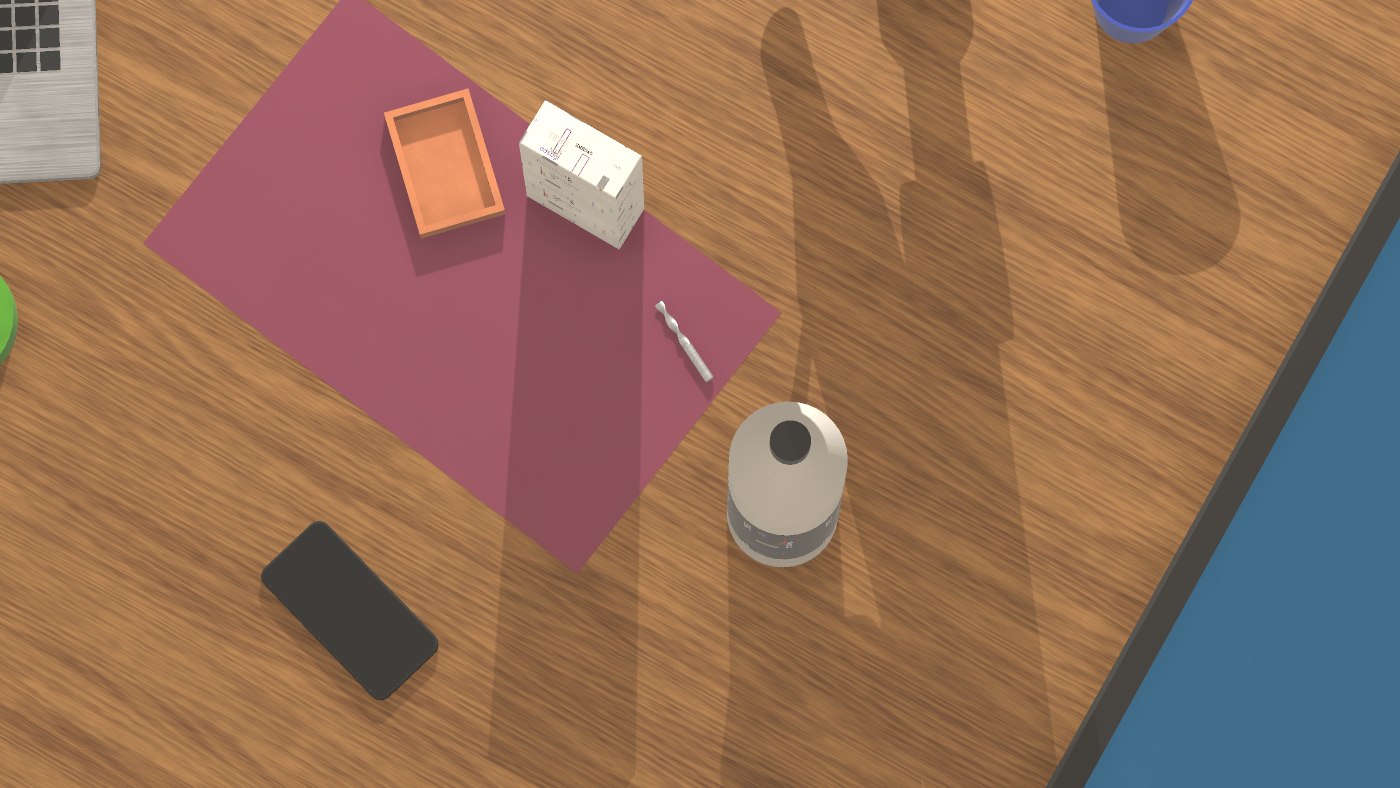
camera-to-bottle at [785, 483] distance (m):
3.42
the box at [582, 174] range from camera (m):
3.56
the phone at [349, 610] distance from lens (m):
3.67
the tray at [444, 163] distance from lens (m):
3.74
the surface at [279, 479] camera depth (m):
3.70
direct distance the phone at [349, 610]–the bottle at [785, 483] (m):
0.43
